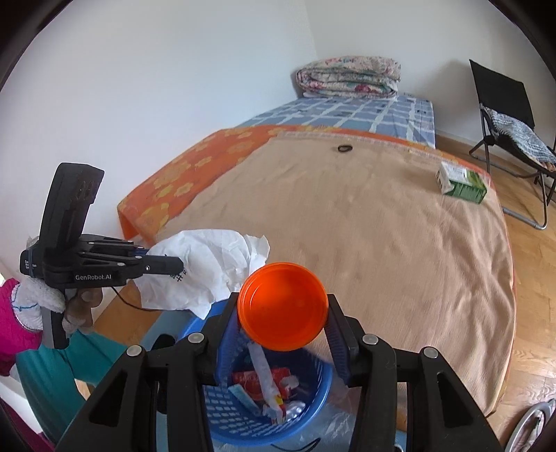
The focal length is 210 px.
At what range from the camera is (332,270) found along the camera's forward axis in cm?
27.8

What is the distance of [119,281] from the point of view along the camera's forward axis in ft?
0.452

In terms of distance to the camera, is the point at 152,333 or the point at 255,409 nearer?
the point at 255,409

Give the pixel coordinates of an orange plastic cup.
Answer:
(283,308)

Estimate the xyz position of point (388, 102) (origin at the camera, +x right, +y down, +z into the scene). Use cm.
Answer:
(68.6, -88.0, 101.5)

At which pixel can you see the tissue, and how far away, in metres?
(205,264), 0.209 metres

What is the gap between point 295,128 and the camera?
73.1 centimetres

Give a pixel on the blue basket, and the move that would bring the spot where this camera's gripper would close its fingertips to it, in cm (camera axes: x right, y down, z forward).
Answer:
(222, 410), offset (-10.9, 28.3, 17.3)

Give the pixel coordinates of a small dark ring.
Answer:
(345, 148)

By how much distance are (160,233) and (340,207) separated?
1.279ft

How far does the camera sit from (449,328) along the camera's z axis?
18.6 centimetres

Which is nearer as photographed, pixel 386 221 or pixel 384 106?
pixel 386 221

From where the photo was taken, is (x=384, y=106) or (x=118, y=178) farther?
(x=384, y=106)

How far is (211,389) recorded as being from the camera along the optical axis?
33.5 cm

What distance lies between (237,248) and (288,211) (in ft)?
0.586

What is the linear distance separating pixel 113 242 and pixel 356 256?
31.2 cm

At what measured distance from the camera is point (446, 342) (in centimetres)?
17.7

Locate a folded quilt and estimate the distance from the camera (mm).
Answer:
[348, 78], 1093 mm

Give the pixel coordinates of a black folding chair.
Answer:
[503, 93]

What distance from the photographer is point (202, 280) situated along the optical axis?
0.209 metres

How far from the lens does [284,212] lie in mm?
374

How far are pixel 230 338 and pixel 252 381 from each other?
1.363 feet

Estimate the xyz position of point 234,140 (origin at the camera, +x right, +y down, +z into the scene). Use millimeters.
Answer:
(-181, -406, 776)
